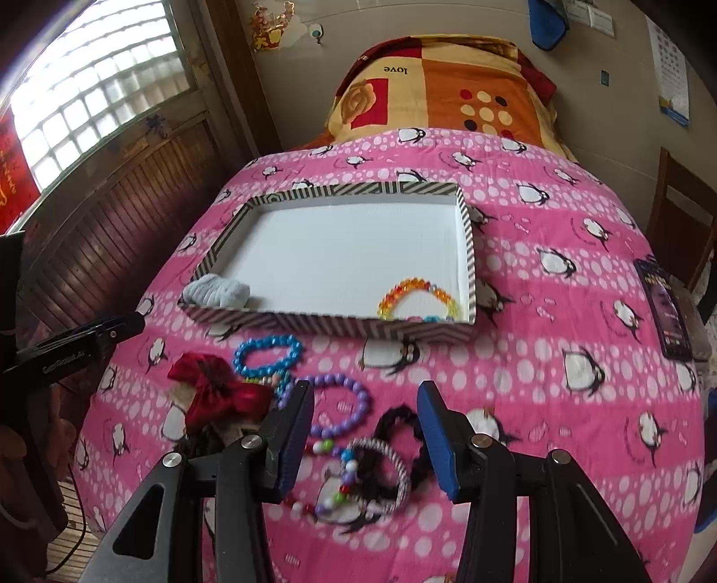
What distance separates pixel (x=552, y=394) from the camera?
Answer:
Depth: 19.0 cm.
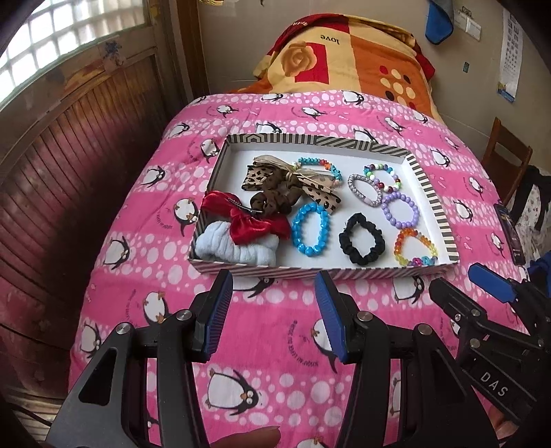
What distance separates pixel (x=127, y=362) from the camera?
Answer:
Depth: 4.9 cm.
